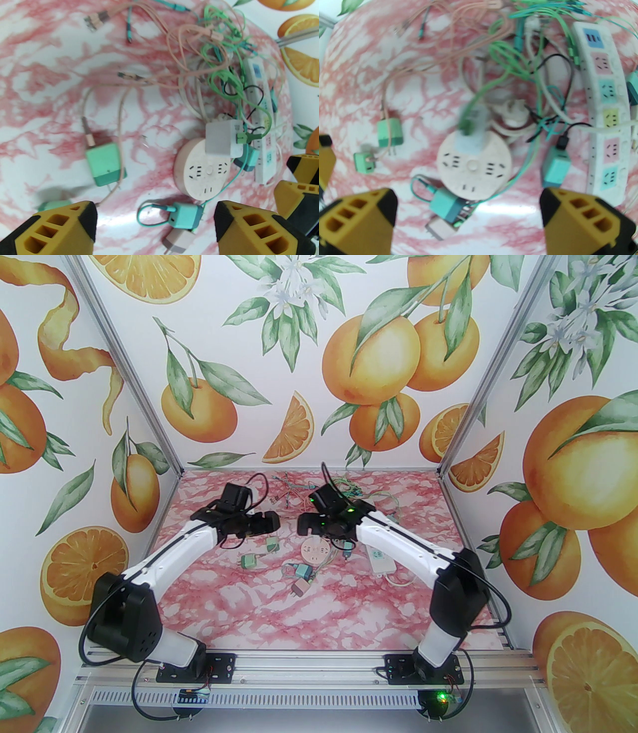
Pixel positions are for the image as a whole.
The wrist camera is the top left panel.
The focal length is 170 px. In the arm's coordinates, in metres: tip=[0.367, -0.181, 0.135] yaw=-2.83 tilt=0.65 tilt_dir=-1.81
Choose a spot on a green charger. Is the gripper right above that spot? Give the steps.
Green charger: at (104, 164)
Where the gripper would land: (111, 173)
Offset right in the picture ≈ -0.008 m
Offset up in the picture ≈ 0.011 m
Picture right, in the arm's axes = (cos(yaw), sin(yaw)) = (cos(-2.83), sin(-2.83)) = (-0.952, -0.307)
Picture up, in the arm's axes = (-sin(yaw), cos(yaw)) = (0.307, -0.952)
Move = offset right × picture right + offset up × picture up = -0.008 × (-0.952, -0.307) + 0.011 × (0.307, -0.952) = (0.011, -0.008) m
Target = tip + move = (0.367, -0.181) + (0.011, -0.008) = (0.378, -0.189) m
Length of the move = √(0.011² + (-0.008)²) = 0.014 m
Lined up (within 0.02 m)? 0.014 < 0.02, so yes
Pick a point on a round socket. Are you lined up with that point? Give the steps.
Round socket: at (199, 174)
Where the gripper would land: (111, 173)
Offset right in the picture ≈ 0.125 m
Offset up in the picture ≈ -0.012 m
Picture right, in the arm's axes = (cos(yaw), sin(yaw)) = (cos(-2.83), sin(-2.83)) = (-0.952, -0.307)
Picture up, in the arm's axes = (-sin(yaw), cos(yaw)) = (0.307, -0.952)
Move = offset right × picture right + offset up × picture up = 0.125 × (-0.952, -0.307) + (-0.012) × (0.307, -0.952) = (-0.123, -0.027) m
Target = tip + move = (0.367, -0.181) + (-0.123, -0.027) = (0.244, -0.208) m
Length of the move = √((-0.123)² + (-0.027)²) = 0.126 m
Lined up (within 0.02 m)? 0.126 ≥ 0.02, so no
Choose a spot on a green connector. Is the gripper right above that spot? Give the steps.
Green connector: at (240, 138)
Where the gripper would land: (111, 173)
Offset right in the picture ≈ 0.145 m
Offset up in the picture ≈ 0.040 m
Picture right, in the arm's axes = (cos(yaw), sin(yaw)) = (cos(-2.83), sin(-2.83)) = (-0.952, -0.307)
Picture up, in the arm's axes = (-sin(yaw), cos(yaw)) = (0.307, -0.952)
Move = offset right × picture right + offset up × picture up = 0.145 × (-0.952, -0.307) + 0.040 × (0.307, -0.952) = (-0.126, -0.083) m
Target = tip + move = (0.367, -0.181) + (-0.126, -0.083) = (0.241, -0.264) m
Length of the move = √((-0.126)² + (-0.083)²) = 0.151 m
Lined up (within 0.02 m)? 0.151 ≥ 0.02, so no
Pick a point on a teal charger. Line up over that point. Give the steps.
Teal charger: at (185, 215)
Where the gripper would land: (111, 173)
Offset right in the picture ≈ 0.107 m
Offset up in the picture ≈ -0.076 m
Picture right, in the arm's axes = (cos(yaw), sin(yaw)) = (cos(-2.83), sin(-2.83)) = (-0.952, -0.307)
Picture up, in the arm's axes = (-sin(yaw), cos(yaw)) = (0.307, -0.952)
Move = offset right × picture right + offset up × picture up = 0.107 × (-0.952, -0.307) + (-0.076) × (0.307, -0.952) = (-0.125, 0.040) m
Target = tip + move = (0.367, -0.181) + (-0.125, 0.040) = (0.242, -0.141) m
Length of the move = √((-0.125)² + 0.040²) = 0.131 m
Lined up already (within 0.02 m)? 0.131 ≥ 0.02, so no
